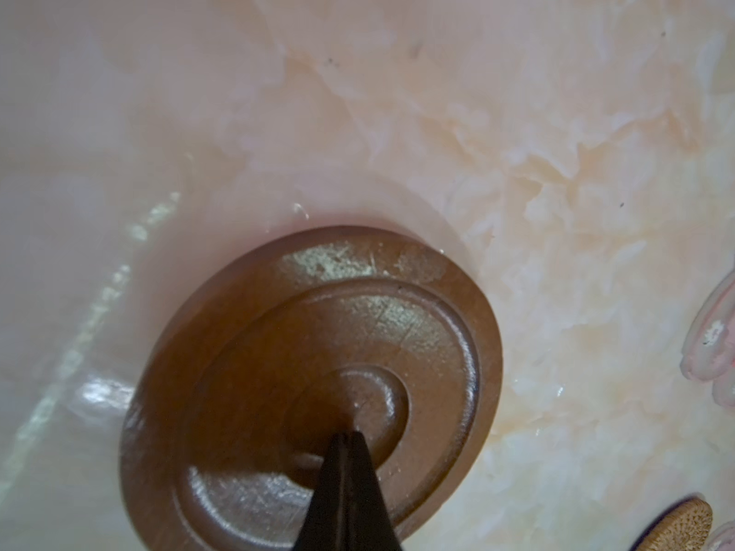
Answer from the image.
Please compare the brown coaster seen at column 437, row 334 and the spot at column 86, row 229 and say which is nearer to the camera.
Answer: The spot at column 86, row 229.
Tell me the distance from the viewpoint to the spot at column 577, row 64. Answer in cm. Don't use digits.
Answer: Ten centimetres.
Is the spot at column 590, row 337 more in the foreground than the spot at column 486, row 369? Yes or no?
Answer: No.
